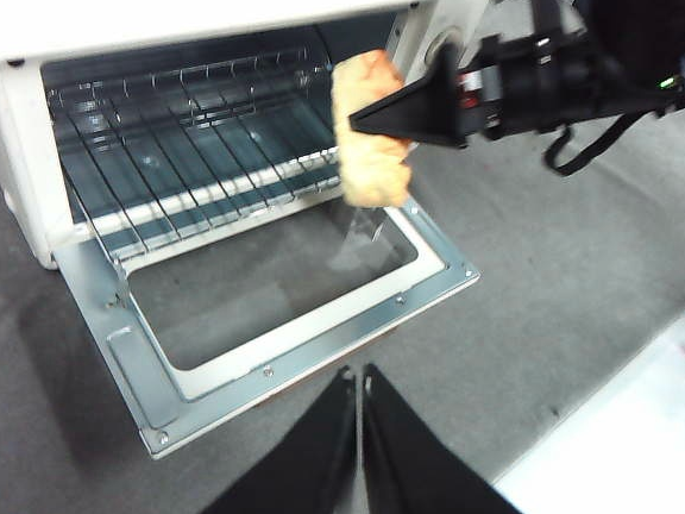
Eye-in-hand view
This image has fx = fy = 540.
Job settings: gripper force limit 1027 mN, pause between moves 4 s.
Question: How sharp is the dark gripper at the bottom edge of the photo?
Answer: It is blurry and out of focus.

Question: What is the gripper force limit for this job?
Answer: The gripper force limit is 1027 mN.

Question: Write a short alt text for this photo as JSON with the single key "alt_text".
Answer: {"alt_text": "A black robot gripper holds a piece of bread beside an open white toaster oven on a dark grey surface."}

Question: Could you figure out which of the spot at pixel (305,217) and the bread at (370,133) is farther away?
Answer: The spot at pixel (305,217)

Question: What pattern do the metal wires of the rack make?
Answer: The thin wires run side by side in roughly parallel lines, with crosswise wires at the ends.

